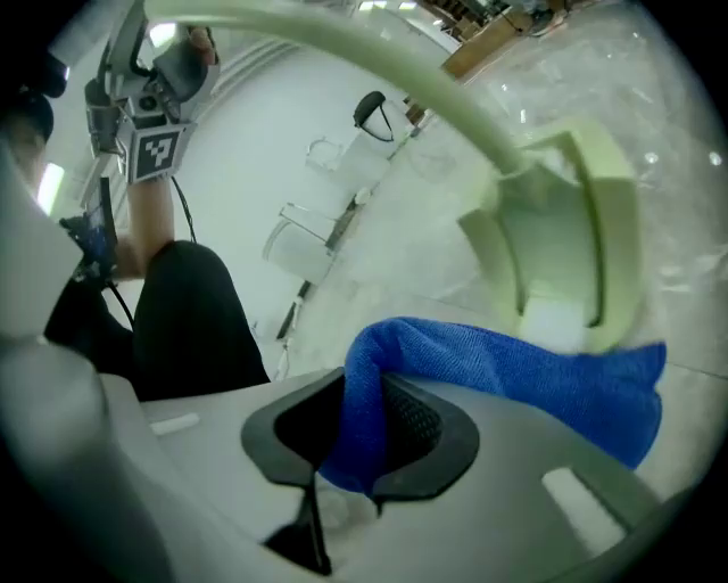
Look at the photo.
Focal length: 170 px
[request] What's the spatial distance between the surface at 375,261 and the surface at 411,206?
[reply] 19.5 centimeters.
[request] Which of the surface at 375,261 and the surface at 394,259 is at the greater distance from the camera?
[reply] The surface at 375,261.
[request] Range to the surface at 297,235?
[reply] 116.3 centimeters.
[request] ok so the surface at 355,158 and the surface at 411,206, which one is further away from the camera in this shot
[reply] The surface at 355,158.
[request] please estimate depth for the surface at 389,252
[reply] 45.6 centimeters.
